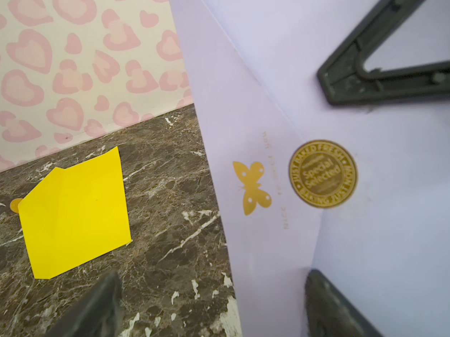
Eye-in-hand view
Input: Robot self-check: advance 40 centimeters in gripper direction; still short of the yellow envelope?
Output: No.
Input: how far away is the gold seal from the camera in this shot
I need it in centimeters.
Output: Looks like 8.9 centimeters.
Input: With depth held fixed, what translation aligns the gripper with the gold seal, in centimeters?
Output: About 4.1 centimeters to the right and 4.2 centimeters up.
Input: L/R offset to the yellow envelope from the tips, in centimeters?
Output: Around 22.0 centimeters to the left.
